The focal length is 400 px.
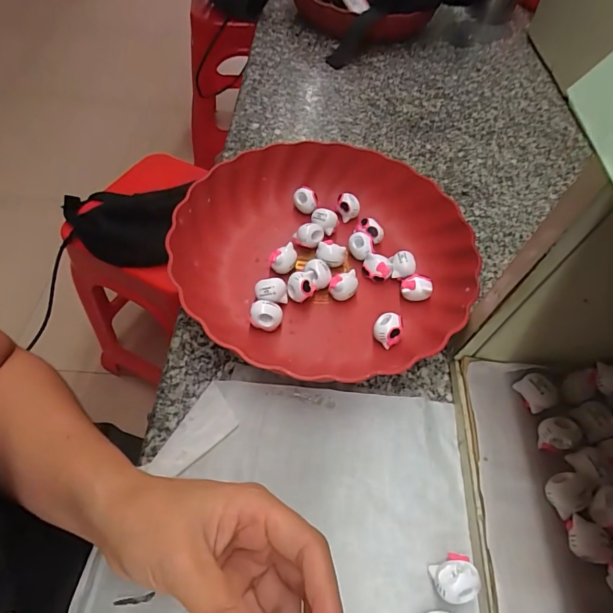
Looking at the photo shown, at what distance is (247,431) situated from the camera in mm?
279

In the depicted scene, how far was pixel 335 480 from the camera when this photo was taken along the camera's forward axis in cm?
26.9

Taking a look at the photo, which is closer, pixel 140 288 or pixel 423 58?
pixel 423 58

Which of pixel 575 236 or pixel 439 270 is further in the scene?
pixel 439 270

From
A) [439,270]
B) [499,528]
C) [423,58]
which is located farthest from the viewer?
[423,58]

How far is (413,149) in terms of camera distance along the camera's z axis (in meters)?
0.487

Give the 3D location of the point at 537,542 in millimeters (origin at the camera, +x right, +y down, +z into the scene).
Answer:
(140, 142, 244)

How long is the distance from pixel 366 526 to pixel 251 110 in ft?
1.545

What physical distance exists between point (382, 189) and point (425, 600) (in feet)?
1.087

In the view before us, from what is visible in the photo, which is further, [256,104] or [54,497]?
[256,104]

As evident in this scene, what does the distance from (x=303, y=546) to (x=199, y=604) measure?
0.046 meters

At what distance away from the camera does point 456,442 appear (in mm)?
289

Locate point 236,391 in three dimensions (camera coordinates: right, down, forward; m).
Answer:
(-0.051, 0.062, 0.292)

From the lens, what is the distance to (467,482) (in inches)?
10.44

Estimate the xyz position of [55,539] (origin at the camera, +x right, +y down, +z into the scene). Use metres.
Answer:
(-0.170, 0.158, 0.274)

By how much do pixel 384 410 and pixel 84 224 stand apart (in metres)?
0.636

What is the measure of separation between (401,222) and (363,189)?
51mm

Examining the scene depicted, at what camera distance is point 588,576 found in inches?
9.17

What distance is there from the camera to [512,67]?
61.8 centimetres

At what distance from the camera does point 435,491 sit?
0.879ft

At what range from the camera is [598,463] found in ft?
0.828

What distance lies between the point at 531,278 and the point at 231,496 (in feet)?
0.635

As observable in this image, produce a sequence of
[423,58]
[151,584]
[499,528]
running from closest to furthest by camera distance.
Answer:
[151,584] < [499,528] < [423,58]
